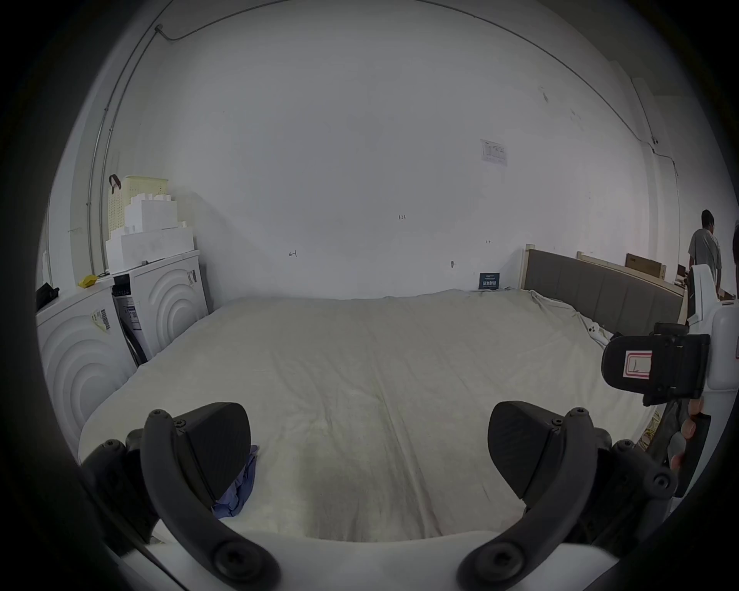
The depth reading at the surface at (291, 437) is 37 centimeters.
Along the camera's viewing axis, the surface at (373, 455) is 34 centimeters out.
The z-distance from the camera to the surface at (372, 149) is 108 centimeters.
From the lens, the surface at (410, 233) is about 125 centimeters away.
